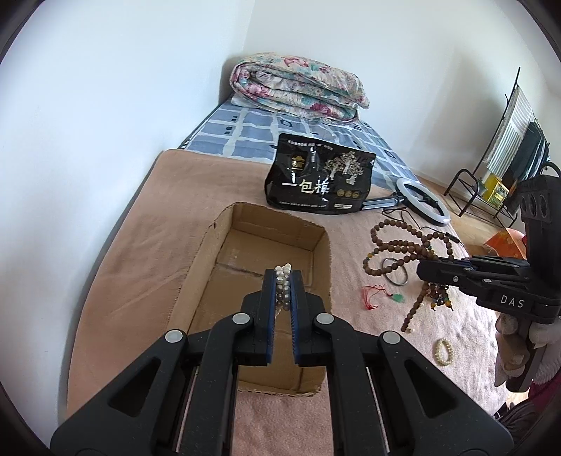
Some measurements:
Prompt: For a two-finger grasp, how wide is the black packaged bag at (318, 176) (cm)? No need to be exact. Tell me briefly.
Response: The black packaged bag at (318, 176) measures 16 centimeters across.

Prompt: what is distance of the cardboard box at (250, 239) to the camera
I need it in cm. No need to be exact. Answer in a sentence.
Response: The range from the camera to the cardboard box at (250, 239) is 37 centimeters.

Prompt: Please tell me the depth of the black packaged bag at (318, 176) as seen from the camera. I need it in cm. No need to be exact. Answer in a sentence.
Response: From the viewpoint of this photo, the black packaged bag at (318, 176) is 44 centimeters away.

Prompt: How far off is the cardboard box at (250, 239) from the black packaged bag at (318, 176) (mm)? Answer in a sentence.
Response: Going straight from the black packaged bag at (318, 176) to the cardboard box at (250, 239) covers 196 millimeters.

